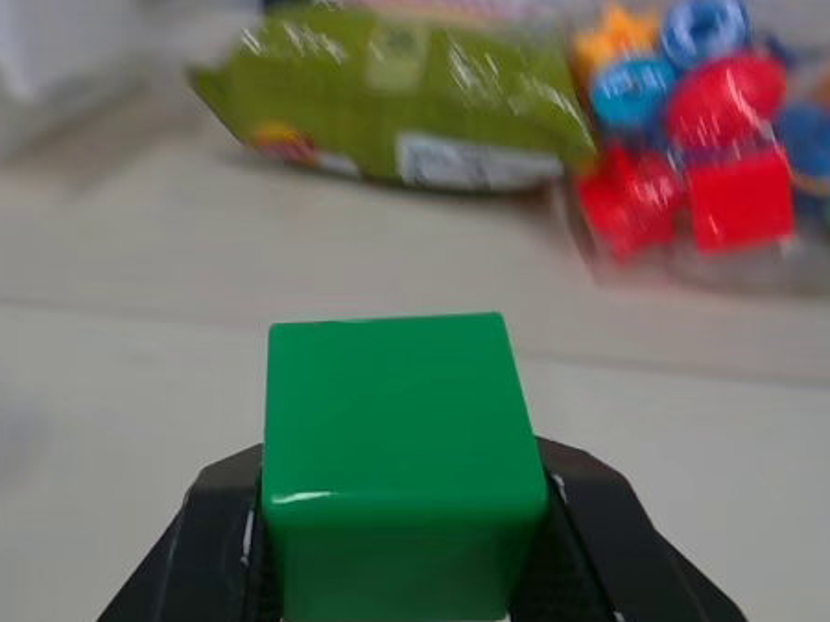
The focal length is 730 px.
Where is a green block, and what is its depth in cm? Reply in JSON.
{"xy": [403, 464], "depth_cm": 7.5}
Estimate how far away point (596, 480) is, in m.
0.073
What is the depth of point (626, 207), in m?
0.315
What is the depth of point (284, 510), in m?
0.073
